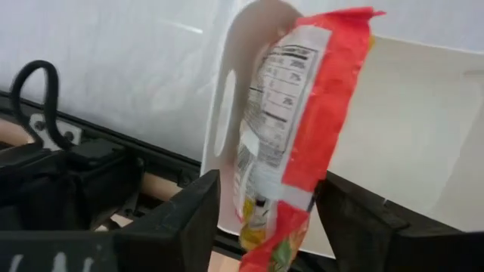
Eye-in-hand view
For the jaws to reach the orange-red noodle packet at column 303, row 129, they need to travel 10 millimeters right, 30 millimeters up and 18 millimeters back.
